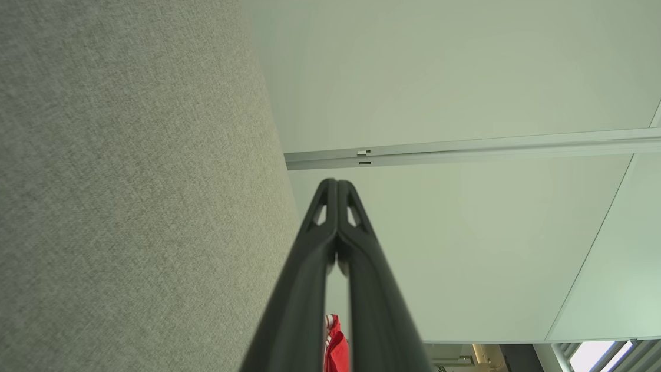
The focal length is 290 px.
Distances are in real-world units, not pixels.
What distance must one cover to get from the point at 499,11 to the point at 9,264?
65.2 centimetres

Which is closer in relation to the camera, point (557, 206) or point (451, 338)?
point (557, 206)

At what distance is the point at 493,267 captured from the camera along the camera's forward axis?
0.84 metres

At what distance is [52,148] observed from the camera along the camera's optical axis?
0.11 meters

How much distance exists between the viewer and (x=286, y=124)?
0.64 metres

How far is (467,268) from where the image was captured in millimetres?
852

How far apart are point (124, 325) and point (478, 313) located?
105.8cm

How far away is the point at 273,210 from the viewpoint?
0.34 metres

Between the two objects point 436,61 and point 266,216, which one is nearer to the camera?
point 266,216

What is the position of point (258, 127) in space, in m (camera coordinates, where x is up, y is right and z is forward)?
(0.064, -0.079, 0.313)

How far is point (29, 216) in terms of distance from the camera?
0.10 metres

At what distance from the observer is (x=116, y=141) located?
0.461ft

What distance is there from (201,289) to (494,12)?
600 millimetres

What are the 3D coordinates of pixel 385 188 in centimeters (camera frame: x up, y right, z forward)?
(-0.7, 13.5, 72.6)

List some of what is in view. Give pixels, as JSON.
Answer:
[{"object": "garment", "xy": [335, 360]}]

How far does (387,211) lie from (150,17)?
672 mm

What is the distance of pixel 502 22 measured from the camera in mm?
495

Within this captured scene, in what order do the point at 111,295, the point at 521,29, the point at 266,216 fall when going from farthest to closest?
the point at 521,29 > the point at 266,216 > the point at 111,295
